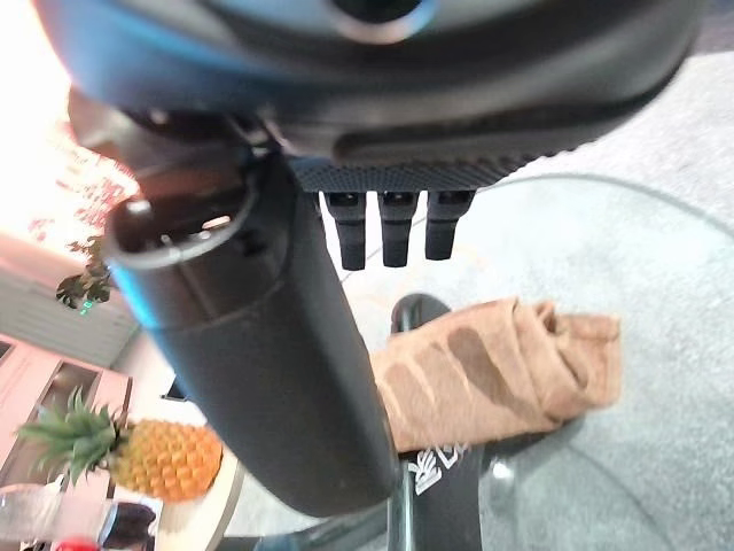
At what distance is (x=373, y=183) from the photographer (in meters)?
0.083

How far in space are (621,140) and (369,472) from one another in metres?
0.841

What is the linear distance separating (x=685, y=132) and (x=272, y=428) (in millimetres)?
834

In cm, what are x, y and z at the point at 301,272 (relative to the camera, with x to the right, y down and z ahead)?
(-1.1, -0.2, 6.0)

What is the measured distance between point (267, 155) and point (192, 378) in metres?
0.041

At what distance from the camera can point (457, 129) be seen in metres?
0.048

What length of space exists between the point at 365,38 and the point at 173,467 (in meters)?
0.508

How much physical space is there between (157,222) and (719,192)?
0.779m

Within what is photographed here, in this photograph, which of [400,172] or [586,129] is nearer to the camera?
[586,129]

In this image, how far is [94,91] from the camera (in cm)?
4.0

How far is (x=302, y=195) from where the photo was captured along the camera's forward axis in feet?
0.213

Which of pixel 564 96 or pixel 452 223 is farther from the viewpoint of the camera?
pixel 452 223

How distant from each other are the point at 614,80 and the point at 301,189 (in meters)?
0.049

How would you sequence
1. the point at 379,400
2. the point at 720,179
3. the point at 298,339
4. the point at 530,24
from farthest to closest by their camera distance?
the point at 720,179 → the point at 379,400 → the point at 298,339 → the point at 530,24

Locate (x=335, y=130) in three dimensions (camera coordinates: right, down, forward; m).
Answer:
(-0.004, -0.021, 0.047)

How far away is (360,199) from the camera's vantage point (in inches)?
4.30

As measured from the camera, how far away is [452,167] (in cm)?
7.5

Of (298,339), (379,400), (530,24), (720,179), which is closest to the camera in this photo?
(530,24)

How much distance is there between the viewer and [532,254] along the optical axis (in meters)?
0.595

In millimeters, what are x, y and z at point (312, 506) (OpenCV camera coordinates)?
(-15, 61, 96)

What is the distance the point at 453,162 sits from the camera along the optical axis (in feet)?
0.229

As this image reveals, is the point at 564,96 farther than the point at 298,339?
No

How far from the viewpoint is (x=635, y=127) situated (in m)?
0.672
